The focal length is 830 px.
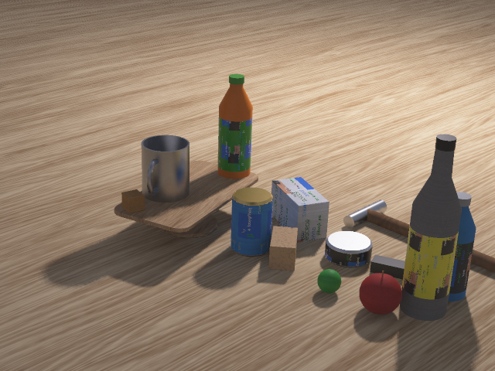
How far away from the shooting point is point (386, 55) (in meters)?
2.895

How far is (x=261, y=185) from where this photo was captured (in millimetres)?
1816

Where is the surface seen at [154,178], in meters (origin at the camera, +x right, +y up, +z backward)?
(-0.172, 0.014, -1.530)

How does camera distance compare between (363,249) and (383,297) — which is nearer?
(383,297)

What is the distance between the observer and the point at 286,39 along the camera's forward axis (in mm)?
3053

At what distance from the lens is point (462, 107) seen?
2376 mm

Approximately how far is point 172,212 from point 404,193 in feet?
1.836

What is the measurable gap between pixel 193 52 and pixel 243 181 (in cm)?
128.7

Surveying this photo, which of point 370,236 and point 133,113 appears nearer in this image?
point 370,236

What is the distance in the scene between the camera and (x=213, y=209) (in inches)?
60.12

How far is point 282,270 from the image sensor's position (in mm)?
1476

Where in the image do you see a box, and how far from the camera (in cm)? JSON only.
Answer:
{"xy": [300, 208], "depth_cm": 154.6}

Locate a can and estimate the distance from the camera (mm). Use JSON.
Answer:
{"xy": [251, 221], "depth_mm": 1484}

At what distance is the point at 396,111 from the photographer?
2.323 metres

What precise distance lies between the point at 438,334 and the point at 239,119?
0.570 m

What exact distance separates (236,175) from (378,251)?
0.321 m

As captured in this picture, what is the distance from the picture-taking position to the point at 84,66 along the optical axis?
2.632m

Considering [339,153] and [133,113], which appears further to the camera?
[133,113]

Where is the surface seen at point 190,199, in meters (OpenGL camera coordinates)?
(-0.107, -0.025, -1.565)
